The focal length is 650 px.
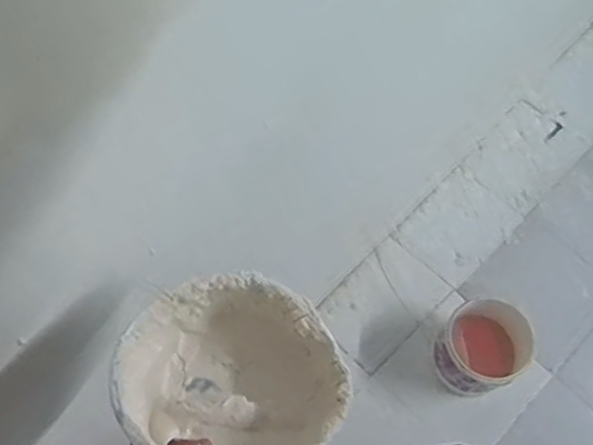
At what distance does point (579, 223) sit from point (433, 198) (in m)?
0.353

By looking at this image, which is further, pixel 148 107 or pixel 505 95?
pixel 505 95

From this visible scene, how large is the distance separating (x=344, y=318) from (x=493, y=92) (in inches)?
27.30

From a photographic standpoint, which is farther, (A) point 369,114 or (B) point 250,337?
(A) point 369,114

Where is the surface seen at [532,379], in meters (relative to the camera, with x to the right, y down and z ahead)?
(0.519, 0.345, 1.415)

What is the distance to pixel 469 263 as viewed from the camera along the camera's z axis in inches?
60.78

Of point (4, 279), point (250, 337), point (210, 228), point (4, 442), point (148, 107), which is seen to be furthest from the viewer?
point (210, 228)

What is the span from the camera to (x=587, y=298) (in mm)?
1538

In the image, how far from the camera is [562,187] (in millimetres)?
1616

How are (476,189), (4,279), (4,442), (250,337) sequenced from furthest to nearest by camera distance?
(476,189)
(4,442)
(250,337)
(4,279)

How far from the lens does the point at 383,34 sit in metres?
1.638

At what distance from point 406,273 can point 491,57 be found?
1.901ft

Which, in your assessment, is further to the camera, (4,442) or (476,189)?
(476,189)

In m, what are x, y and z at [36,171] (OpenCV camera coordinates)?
(-0.192, -0.038, 0.481)

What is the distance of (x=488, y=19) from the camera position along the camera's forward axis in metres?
1.583

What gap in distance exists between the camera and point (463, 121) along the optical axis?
5.429 ft

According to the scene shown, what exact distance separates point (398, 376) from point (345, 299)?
0.692 ft

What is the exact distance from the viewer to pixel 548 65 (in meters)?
1.602

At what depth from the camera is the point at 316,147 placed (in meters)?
1.565

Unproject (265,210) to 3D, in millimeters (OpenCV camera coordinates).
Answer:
(-71, -26, 1501)

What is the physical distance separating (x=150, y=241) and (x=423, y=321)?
645 millimetres

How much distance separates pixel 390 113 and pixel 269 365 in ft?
3.759

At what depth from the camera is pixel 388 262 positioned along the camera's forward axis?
5.041ft
